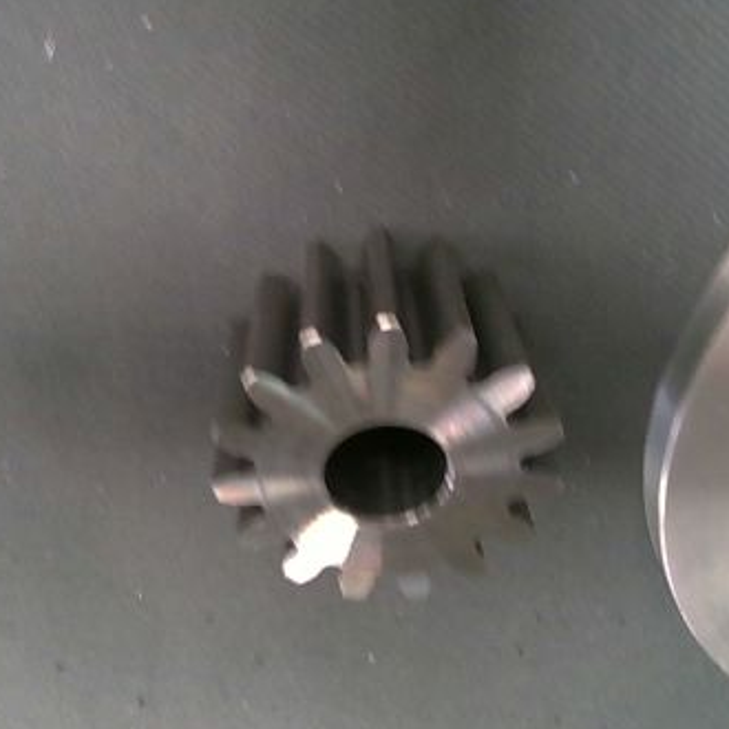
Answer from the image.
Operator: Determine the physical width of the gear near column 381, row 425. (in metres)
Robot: ~0.042 metres
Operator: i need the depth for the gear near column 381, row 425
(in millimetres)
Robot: ~100 millimetres
